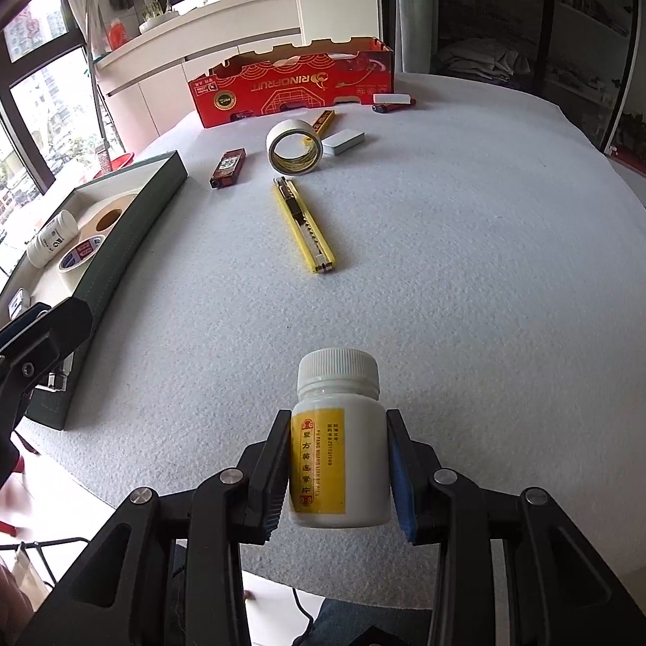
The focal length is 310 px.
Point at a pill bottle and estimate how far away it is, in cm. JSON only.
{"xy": [340, 443], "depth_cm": 8.9}
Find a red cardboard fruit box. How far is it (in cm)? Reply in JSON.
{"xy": [340, 77], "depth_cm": 30.0}
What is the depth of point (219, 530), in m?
0.056
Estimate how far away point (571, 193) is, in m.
0.225
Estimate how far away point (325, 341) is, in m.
0.163
